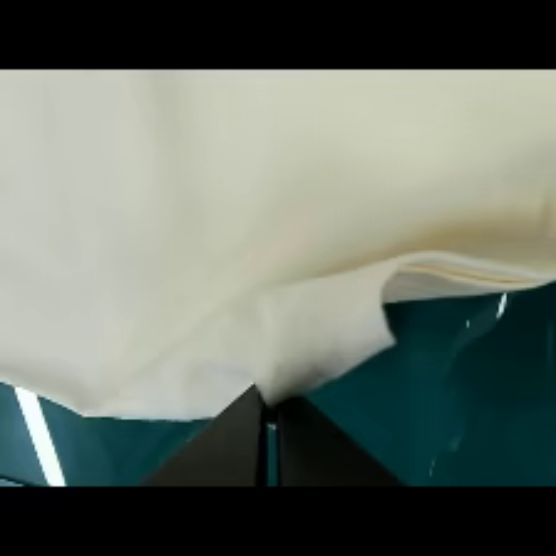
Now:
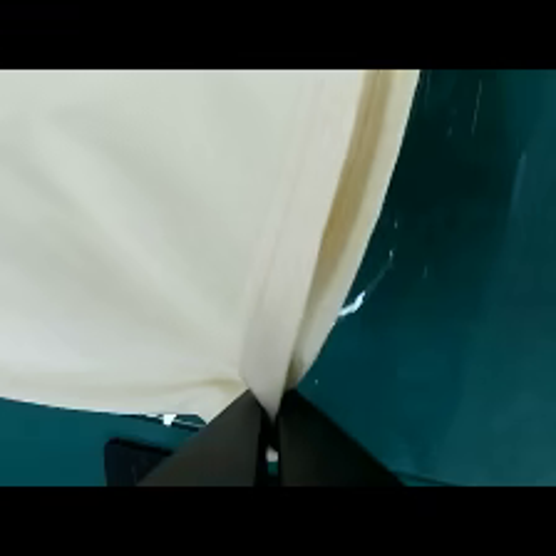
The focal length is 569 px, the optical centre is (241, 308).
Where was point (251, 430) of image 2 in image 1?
on the gripper
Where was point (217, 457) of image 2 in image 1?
on the gripper
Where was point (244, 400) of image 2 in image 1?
on the gripper
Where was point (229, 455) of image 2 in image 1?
on the gripper
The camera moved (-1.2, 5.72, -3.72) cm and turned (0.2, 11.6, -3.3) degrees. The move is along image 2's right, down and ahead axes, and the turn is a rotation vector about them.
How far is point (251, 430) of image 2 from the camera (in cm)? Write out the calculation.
Same point in image 1: it moves with the camera, so can't triangulate
Depth by eye: about 12.7 cm
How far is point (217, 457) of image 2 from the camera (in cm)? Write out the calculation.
Same point in image 1: it moves with the camera, so can't triangulate
Depth by eye: about 11.4 cm
